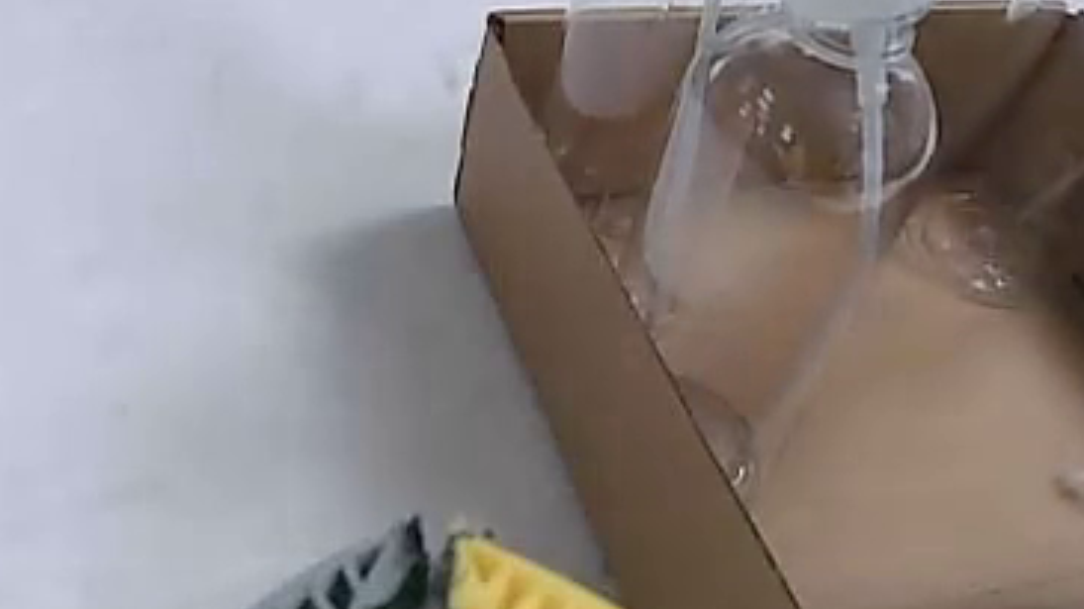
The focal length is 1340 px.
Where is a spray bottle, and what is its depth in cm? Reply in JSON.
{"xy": [806, 108], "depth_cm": 21.0}
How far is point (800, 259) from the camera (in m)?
0.225
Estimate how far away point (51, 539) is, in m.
0.235
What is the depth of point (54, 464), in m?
0.246
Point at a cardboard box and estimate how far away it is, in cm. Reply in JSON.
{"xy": [936, 607], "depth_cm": 19.1}
